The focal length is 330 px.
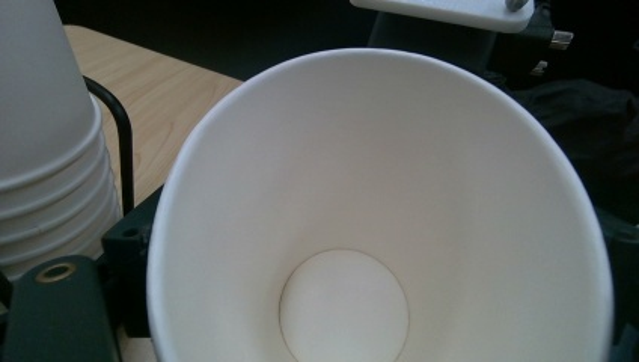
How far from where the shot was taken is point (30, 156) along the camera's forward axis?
0.402 ft

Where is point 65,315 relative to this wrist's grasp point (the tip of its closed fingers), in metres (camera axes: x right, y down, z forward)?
(-0.049, 0.014, -0.063)

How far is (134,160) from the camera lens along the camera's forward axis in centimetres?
31.3

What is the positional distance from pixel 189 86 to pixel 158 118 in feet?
0.285

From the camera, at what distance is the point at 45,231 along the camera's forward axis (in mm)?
142

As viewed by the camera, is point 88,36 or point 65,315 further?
point 88,36

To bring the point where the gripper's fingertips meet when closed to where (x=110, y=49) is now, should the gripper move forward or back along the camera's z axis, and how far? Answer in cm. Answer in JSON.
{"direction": "forward", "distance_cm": 34.5}

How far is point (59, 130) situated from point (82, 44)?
425 mm

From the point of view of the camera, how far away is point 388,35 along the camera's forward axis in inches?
5.07

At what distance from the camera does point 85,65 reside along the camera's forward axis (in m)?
0.410

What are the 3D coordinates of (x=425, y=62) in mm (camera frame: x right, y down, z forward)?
(25, -28, 76)

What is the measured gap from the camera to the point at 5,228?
0.129m

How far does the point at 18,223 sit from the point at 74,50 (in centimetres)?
41.2

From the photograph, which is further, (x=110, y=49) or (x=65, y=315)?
(x=110, y=49)

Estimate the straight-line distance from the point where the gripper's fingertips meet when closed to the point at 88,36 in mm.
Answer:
536

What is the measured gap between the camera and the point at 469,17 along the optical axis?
0.369 ft

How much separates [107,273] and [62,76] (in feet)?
0.335

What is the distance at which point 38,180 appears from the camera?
0.128 m

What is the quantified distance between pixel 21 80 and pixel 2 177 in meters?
0.036

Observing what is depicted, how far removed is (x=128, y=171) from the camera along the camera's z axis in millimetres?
187

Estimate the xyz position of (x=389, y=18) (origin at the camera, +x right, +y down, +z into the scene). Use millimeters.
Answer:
(27, -62, 124)

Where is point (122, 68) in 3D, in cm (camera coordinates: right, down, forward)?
(-25.9, -14.8, 42.7)
